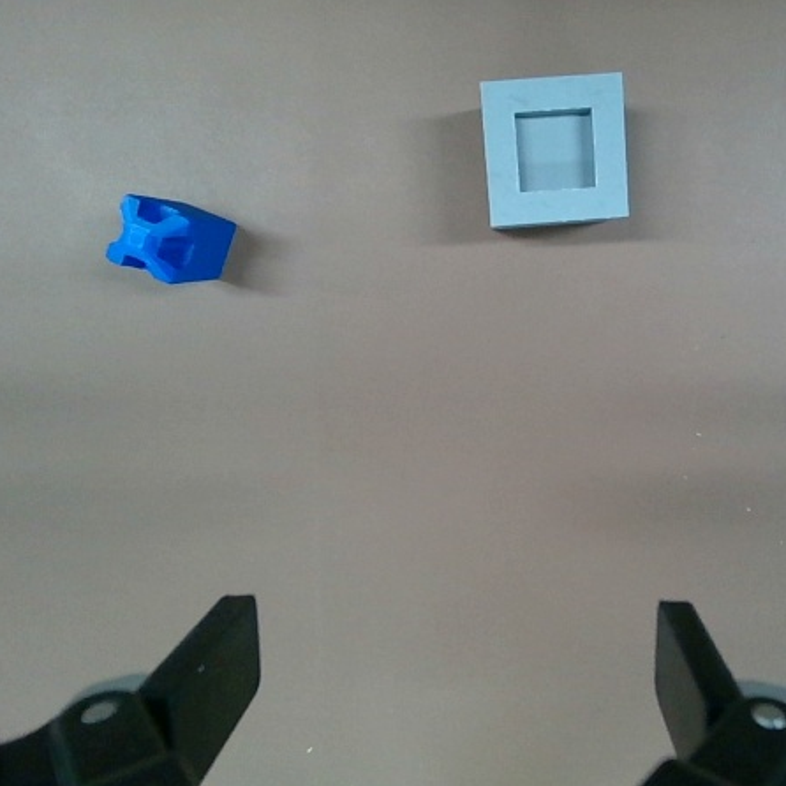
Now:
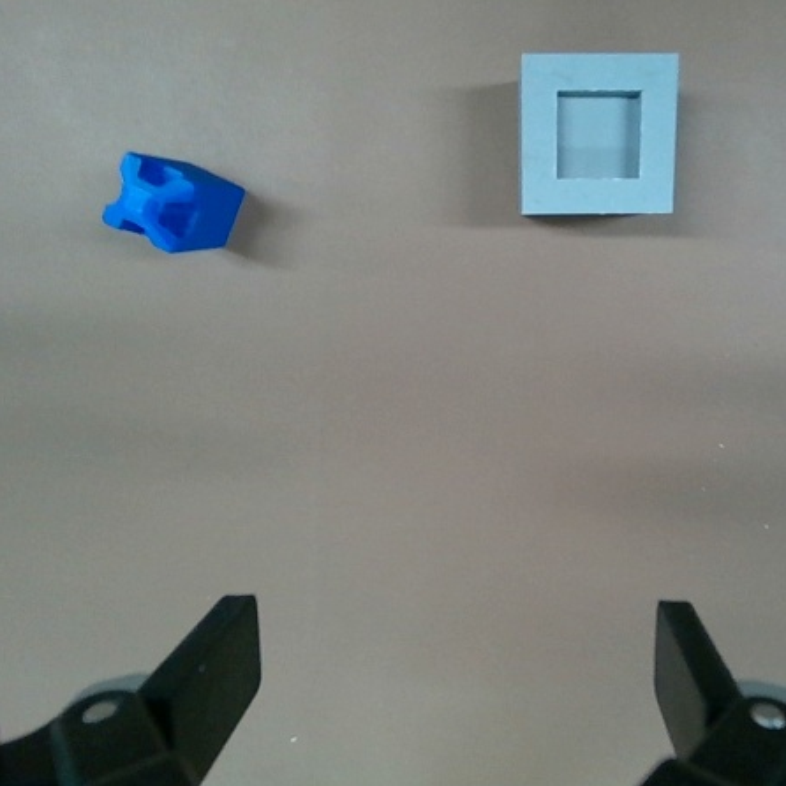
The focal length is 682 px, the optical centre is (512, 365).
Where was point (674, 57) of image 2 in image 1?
[618, 76]
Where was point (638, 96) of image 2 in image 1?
[589, 112]
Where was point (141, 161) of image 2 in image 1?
[140, 201]
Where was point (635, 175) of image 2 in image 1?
[591, 184]
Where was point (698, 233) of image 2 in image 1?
[659, 236]
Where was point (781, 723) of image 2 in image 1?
on the gripper
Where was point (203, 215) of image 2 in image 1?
[199, 248]
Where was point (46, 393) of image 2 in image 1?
[59, 426]
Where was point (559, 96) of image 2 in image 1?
[517, 117]
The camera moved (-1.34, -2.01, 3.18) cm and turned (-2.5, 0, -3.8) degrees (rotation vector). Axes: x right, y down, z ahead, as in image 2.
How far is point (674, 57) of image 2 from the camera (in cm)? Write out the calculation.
Same point in image 1: (618, 76)
Lens distortion: small
With the camera's turn undone = (618, 76) rotated by (2.5, 0, 3.8) degrees = (640, 48)
Disparity in x = 640 − 674 = -34 px
Pixels from centre = 640 − 512 = 128 px
Depth = (focal length × move right − pixels from centre × move ahead) ÷ disparity = (682 × (-1.34) − 128 × 3.18) ÷ (-34) = (-913.88 − 407.04) ÷ (-34) = -1320.92 ÷ (-34) = 38.9 cm
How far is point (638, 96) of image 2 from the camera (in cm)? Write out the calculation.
Same point in image 1: (589, 112)
Lens distortion: small
With the camera's turn undone = (589, 112) rotated by (2.5, 0, 3.8) degrees = (608, 83)
Disparity in x = 608 − 638 = -30 px
Pixels from centre = 608 − 512 = 96 px
Depth = (focal length × move right − pixels from centre × move ahead) ÷ disparity = (682 × (-1.34) − 96 × 3.18) ÷ (-30) = (-913.88 − 305.28) ÷ (-30) = -1219.16 ÷ (-30) = 40.6 cm
